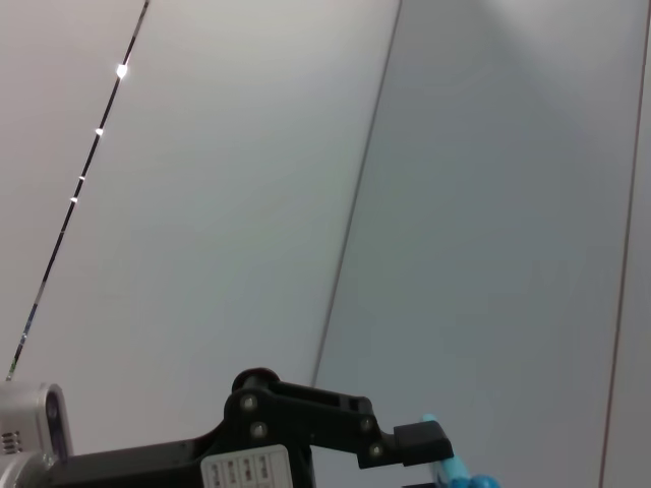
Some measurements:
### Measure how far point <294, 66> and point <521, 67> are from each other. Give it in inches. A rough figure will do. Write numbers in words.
thirteen inches

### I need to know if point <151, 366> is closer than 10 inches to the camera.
no

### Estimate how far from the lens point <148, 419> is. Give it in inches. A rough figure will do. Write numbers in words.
twenty-eight inches

